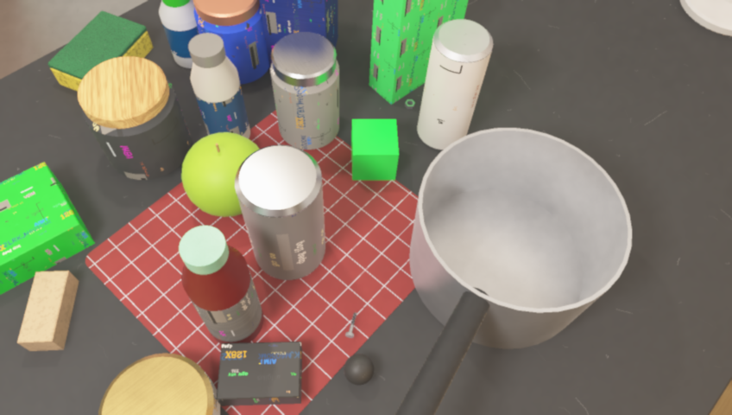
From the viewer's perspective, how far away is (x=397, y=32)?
1.797ft

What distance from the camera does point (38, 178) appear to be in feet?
1.71

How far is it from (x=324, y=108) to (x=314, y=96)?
0.02 m

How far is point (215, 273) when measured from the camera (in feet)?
1.26

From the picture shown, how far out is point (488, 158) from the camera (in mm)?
530

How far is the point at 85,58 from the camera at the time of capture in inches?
23.98

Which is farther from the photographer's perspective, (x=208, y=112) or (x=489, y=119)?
(x=489, y=119)

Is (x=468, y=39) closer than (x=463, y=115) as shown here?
Yes

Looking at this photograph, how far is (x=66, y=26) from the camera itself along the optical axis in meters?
1.64

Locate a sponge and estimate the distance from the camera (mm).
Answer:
[99, 47], 618 mm

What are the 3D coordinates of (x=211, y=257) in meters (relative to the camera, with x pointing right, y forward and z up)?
(-0.101, 0.372, -0.032)

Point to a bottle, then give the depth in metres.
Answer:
(220,286), 0.394 metres

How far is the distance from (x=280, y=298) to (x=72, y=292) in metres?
0.18

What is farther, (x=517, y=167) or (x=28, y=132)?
(x=28, y=132)

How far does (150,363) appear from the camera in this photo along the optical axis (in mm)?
442

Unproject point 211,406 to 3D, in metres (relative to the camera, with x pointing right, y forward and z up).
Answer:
(-0.117, 0.429, -0.150)

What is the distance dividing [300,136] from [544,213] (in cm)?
25.3

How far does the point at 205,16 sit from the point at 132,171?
16.8 centimetres

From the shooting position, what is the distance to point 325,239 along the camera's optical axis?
543 mm
